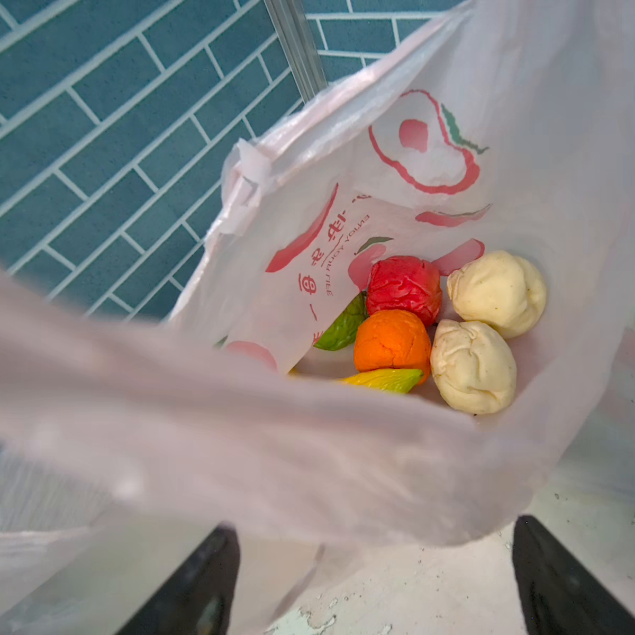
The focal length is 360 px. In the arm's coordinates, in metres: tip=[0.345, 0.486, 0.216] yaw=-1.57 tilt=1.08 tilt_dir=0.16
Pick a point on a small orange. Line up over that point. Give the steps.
Small orange: pixel (392, 340)
Spot straight below the gripper: (444, 568)
Offset right in the image: about -0.017 m
Offset up in the image: about 0.136 m
Image right, in the arm's axes = (cos(yaw), sin(yaw)) = (cos(-1.57), sin(-1.57)) = (0.001, -1.000)
Image up, in the arm's axes = (-sin(yaw), cos(yaw)) = (1.000, 0.001)
Move = offset right * image right + offset up * image up = -0.017 * (0.001, -1.000) + 0.136 * (1.000, 0.001) = (0.136, 0.017) m
New position = tip + move = (0.345, 0.486) + (0.136, 0.017) = (0.481, 0.503) m
Length of the move = sqrt(0.136^2 + 0.017^2) = 0.137 m
Already lined up (within 0.02 m)? 0.137 >= 0.02, so no
